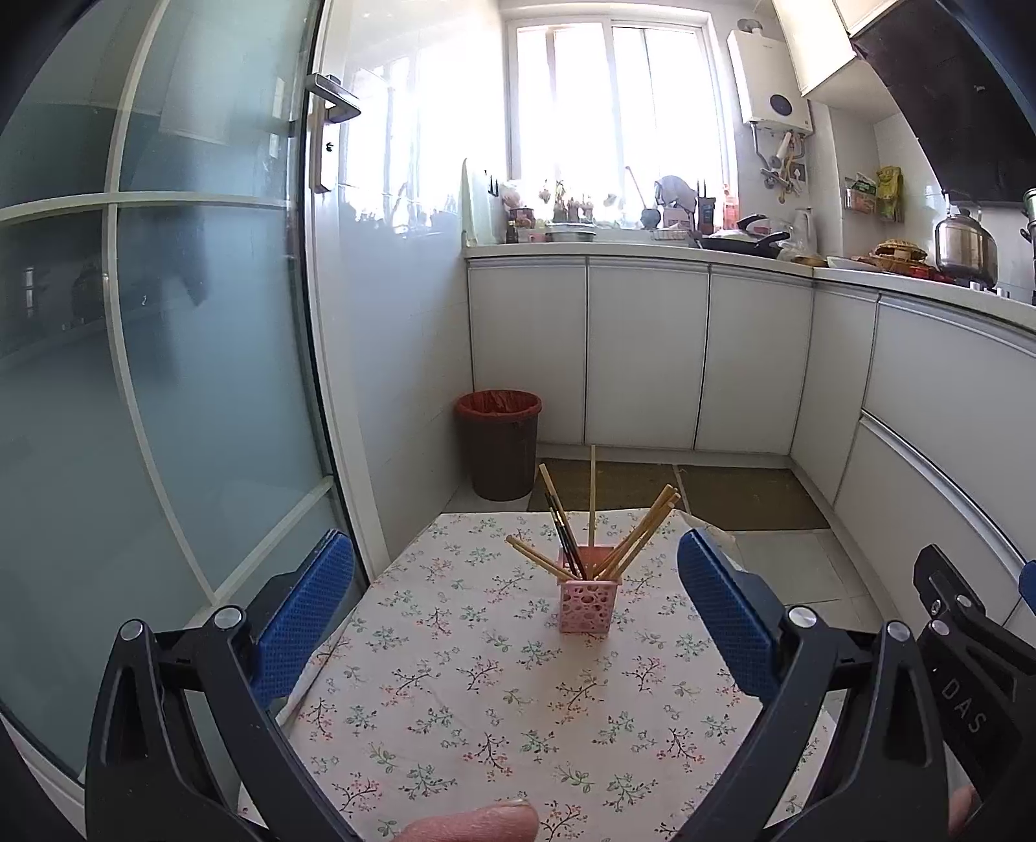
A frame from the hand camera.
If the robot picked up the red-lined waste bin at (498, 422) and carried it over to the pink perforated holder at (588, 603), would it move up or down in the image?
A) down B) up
A
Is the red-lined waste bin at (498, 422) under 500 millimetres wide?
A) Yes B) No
A
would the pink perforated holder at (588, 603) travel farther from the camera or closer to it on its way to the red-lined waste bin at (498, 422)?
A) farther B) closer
A
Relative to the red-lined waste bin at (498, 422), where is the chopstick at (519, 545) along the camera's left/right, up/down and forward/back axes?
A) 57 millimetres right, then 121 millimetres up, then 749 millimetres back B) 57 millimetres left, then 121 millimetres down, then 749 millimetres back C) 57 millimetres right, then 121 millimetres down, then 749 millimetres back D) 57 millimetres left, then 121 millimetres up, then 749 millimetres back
C
